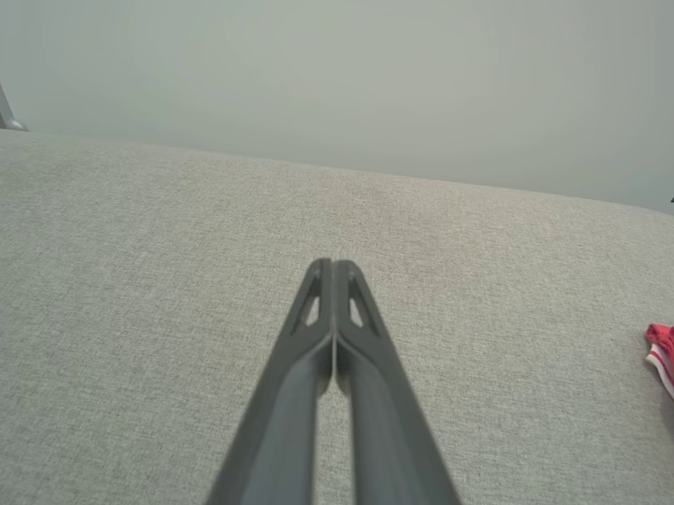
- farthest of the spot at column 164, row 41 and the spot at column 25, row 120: The spot at column 25, row 120.
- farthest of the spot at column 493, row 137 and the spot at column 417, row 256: The spot at column 493, row 137.
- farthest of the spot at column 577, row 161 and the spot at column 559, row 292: The spot at column 577, row 161.
